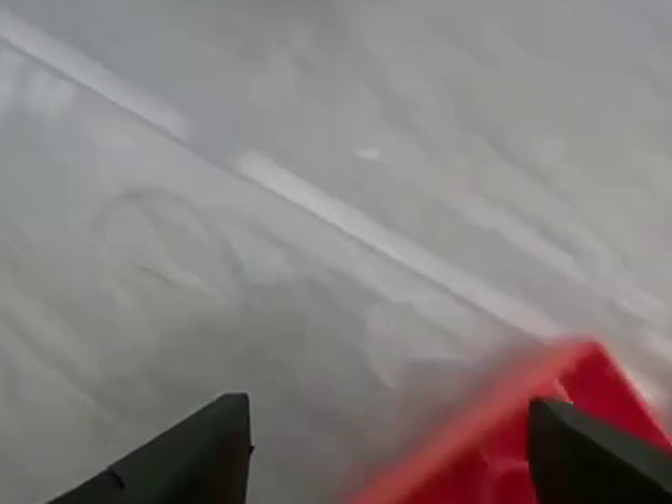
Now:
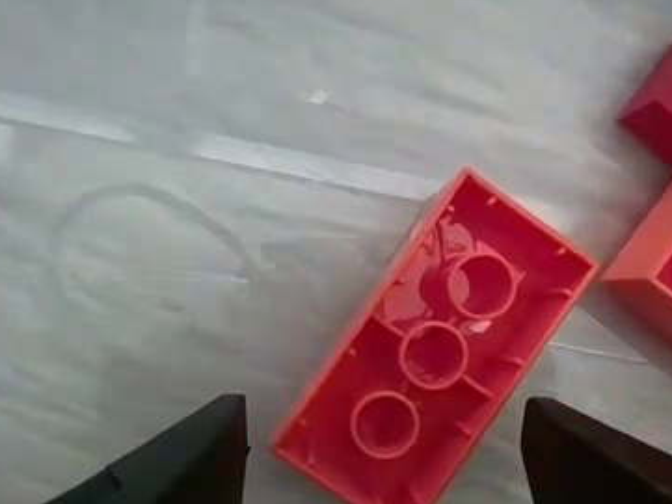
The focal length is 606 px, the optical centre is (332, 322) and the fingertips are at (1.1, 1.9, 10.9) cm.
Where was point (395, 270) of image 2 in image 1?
[500, 405]
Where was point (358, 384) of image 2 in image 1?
[437, 498]
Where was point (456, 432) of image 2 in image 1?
out of view
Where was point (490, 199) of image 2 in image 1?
[608, 373]
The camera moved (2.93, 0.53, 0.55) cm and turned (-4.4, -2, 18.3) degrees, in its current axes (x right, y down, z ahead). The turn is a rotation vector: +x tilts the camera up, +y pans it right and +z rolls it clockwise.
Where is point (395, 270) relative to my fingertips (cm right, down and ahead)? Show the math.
In image 1: (500, 405)
Lens distortion: small
Corrected for the turn = (500, 405) rotated by (4.4, 2, -18.3) degrees = (532, 299)
Parallax in x = 532 - 395 = 137 px
Pixels from centre = 532 - 332 = 200 px
Depth = (focal length * move right - pixels from centre * move ahead) / parallax = (606 * 2.93 - 200 * 0.55) / 137 = (1775.58 - 110) / 137 = 1665.58 / 137 = 12.2 cm
Right of the camera = (x - centre x) * depth / focal length = (395 - 332) * 12.2 / 606 = 1.3 cm
Down from the camera = (y - centre y) * depth / focal length = (270 - 322) * 12.2 / 606 = -1.0 cm
Offset = (right, down, depth) - fingertips = (1.3, -1.0, 12.2) - (1.1, 1.9, 10.9) = (0.2, -2.9, 1.3) cm
Between the fingers? no
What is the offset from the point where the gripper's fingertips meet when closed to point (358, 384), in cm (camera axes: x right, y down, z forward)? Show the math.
In image 1: (437, 498)
Lens distortion: small
Corrected for the turn = (437, 498) rotated by (4.4, 2, -18.3) degrees = (499, 406)
Parallax in x = 499 - 358 = 141 px
Pixels from centre = 499 - 332 = 167 px
Depth = (focal length * move right - pixels from centre * move ahead) / parallax = (606 * 2.93 - 167 * 0.55) / 141 = (1775.58 - 91.85) / 141 = 1683.73 / 141 = 11.9 cm
Right of the camera = (x - centre x) * depth / focal length = (358 - 332) * 11.9 / 606 = 0.5 cm
Down from the camera = (y - centre y) * depth / focal length = (384 - 322) * 11.9 / 606 = 1.2 cm
Offset = (right, down, depth) - fingertips = (0.5, 1.2, 11.9) - (1.1, 1.9, 10.9) = (-0.6, -0.7, 1.0) cm
Between the fingers? maybe
